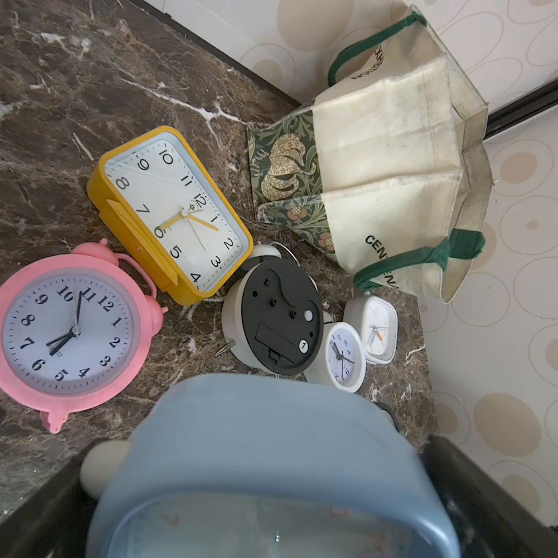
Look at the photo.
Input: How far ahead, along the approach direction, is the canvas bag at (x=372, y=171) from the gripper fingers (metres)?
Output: Around 0.306m forward.
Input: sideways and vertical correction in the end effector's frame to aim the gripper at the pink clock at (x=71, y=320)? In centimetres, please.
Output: The gripper should go 14.5cm left and 4.3cm down.
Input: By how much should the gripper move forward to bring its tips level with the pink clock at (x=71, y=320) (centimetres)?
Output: About 13.1cm.
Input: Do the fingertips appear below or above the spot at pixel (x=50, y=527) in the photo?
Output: The fingertips appear above the spot at pixel (x=50, y=527) in the photo.
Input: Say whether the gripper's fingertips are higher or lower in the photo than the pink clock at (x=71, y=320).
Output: The gripper's fingertips are lower in the photo.
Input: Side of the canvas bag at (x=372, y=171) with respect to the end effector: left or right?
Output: Right, no doubt.
